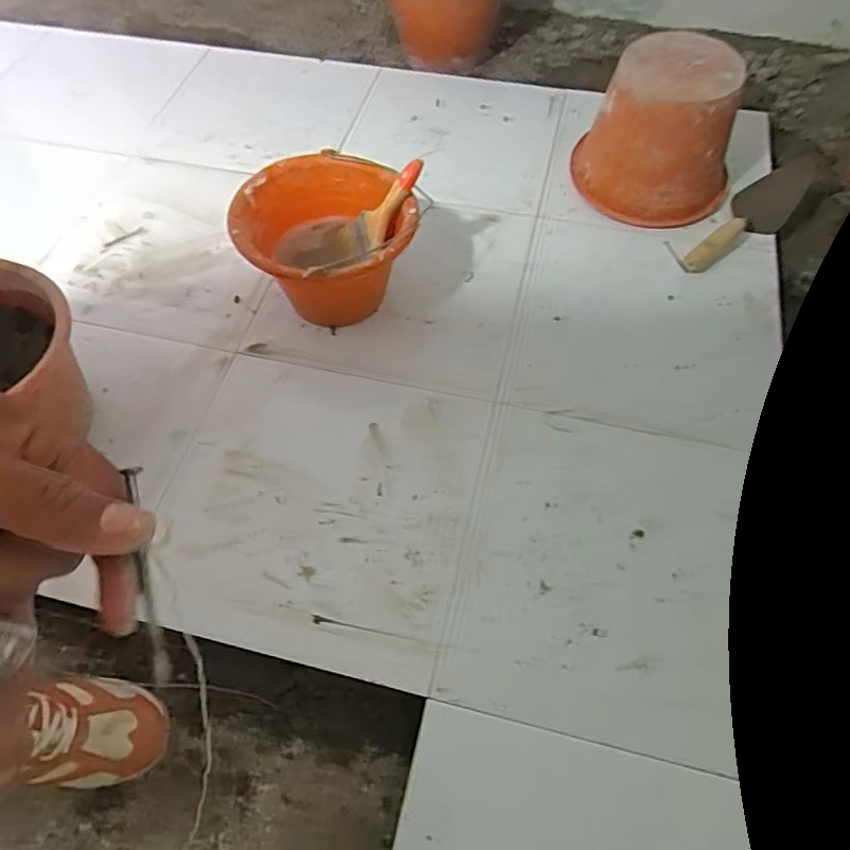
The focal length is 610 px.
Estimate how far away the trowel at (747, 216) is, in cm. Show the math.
Edge pixels: (677, 264), (816, 172)
True span ~ 28.1 cm
Apparent span = sqrt((816 - 677)**2 + (264 - 172)**2) = 167 px
Distance from the camera = focal length * true span / apparent span = 610 * 28.1 / 167 = 102.6 cm
